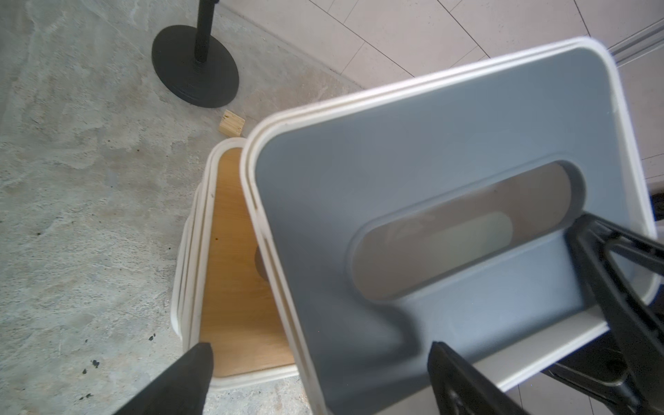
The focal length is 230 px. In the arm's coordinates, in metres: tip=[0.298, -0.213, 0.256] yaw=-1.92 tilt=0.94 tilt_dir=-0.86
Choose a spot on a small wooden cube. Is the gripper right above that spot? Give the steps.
Small wooden cube: pixel (231, 124)
Going straight down, the gripper lands at: (322, 349)
Offset right in the picture ≈ -0.012 m
Offset up in the picture ≈ 0.244 m
Picture right, in the arm's axes = (cos(yaw), sin(yaw)) = (cos(-1.92), sin(-1.92)) = (-0.342, -0.940)
Picture up, in the arm's axes = (-sin(yaw), cos(yaw)) = (0.940, -0.342)
Move = offset right · picture right + offset up · picture up = -0.012 · (-0.342, -0.940) + 0.244 · (0.940, -0.342) = (0.233, -0.072) m
Goal = tip + move = (0.298, -0.213) + (0.233, -0.072) = (0.531, -0.285) m
Distance to move = √(0.233² + (-0.072)²) = 0.244 m
Lined up (within 0.02 m)? 0.244 ≥ 0.02, so no
